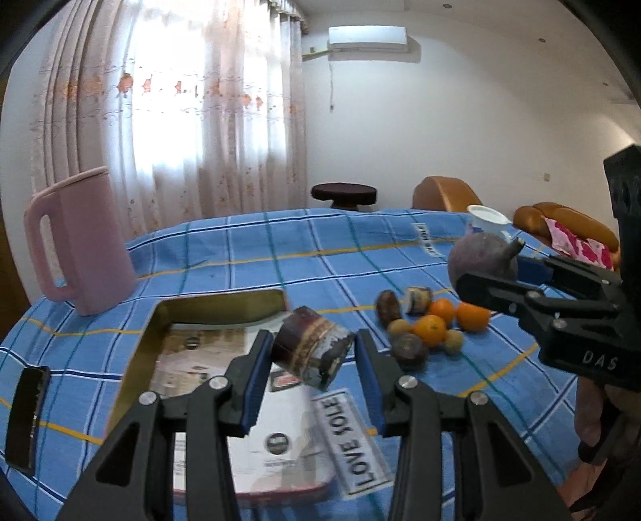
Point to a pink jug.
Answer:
(76, 244)

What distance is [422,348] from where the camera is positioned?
0.680 feet

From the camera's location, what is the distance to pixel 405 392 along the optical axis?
71 mm

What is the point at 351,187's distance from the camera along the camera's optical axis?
217.5cm

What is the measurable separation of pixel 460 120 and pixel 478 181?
0.679 metres

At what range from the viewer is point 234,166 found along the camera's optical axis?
1411 mm

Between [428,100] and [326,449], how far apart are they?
2.781m

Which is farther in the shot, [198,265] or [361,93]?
[361,93]

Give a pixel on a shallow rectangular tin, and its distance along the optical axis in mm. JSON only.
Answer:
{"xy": [224, 301], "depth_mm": 255}

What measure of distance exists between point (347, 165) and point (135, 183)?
2099 mm

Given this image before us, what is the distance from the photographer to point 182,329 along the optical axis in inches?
9.88

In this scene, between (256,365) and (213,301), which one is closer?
(256,365)

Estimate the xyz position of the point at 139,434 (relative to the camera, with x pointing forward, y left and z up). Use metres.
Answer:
(0.045, 0.050, -0.046)

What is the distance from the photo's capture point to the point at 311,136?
7.602ft

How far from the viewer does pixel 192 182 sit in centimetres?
114.7

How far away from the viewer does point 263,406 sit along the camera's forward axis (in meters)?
0.179

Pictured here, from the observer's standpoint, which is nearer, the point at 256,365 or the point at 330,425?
the point at 256,365

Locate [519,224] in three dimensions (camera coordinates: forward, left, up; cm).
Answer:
(182.7, -212.4, 51.7)

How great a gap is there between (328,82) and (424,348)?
108.33 inches
